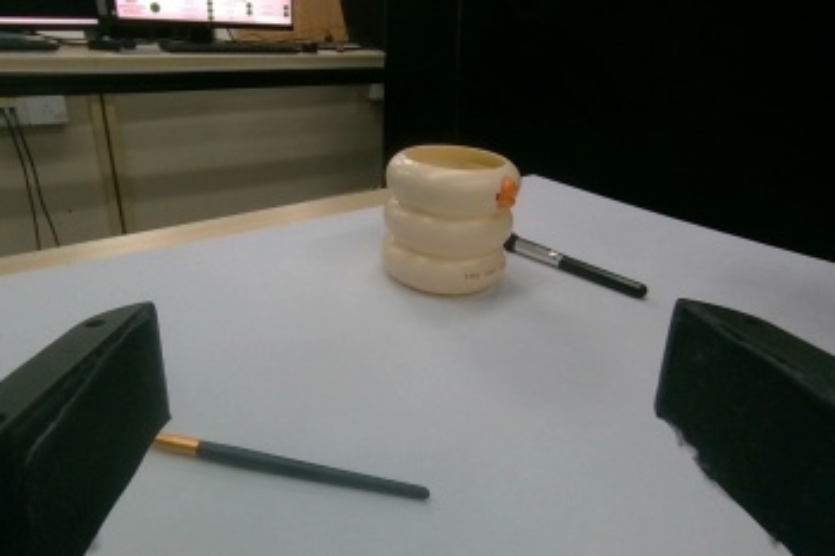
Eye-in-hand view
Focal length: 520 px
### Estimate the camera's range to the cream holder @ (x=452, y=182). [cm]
I'd say 36.0 cm.

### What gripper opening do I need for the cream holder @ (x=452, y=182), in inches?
Around 3.8 in across.

